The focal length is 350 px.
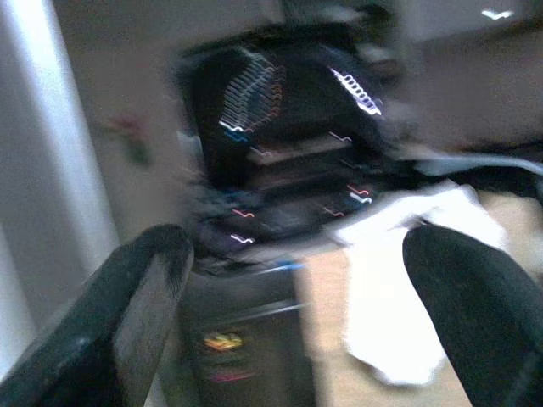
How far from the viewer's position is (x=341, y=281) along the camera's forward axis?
1.166 ft

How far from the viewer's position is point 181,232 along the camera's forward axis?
3.72 inches

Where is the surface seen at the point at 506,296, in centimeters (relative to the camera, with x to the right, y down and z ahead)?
(4.3, 1.7, 6.4)

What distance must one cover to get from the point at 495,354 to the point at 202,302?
32.5 cm

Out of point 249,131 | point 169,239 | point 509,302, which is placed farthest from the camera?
point 249,131

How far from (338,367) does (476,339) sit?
310 millimetres

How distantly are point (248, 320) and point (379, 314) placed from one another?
0.132m

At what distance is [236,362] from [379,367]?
5.67 inches

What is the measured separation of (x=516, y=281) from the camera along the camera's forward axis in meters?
0.066

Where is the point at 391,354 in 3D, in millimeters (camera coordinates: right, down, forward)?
(107, 136, 314)

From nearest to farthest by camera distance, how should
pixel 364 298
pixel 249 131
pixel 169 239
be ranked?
pixel 169 239
pixel 364 298
pixel 249 131

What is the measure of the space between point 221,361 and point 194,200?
42.7cm

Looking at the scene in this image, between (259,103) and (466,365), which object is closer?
(466,365)

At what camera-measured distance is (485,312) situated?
6.9 centimetres

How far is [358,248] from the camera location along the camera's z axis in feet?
1.184

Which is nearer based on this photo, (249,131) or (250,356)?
(250,356)

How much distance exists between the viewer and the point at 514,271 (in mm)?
69

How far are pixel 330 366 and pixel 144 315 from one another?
1.062 ft

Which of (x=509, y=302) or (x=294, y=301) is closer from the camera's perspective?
(x=509, y=302)

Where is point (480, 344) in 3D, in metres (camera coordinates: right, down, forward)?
(0.042, 0.028, 0.070)

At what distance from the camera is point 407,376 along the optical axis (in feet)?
1.007

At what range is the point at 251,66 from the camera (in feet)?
2.391

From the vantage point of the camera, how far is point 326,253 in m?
0.371
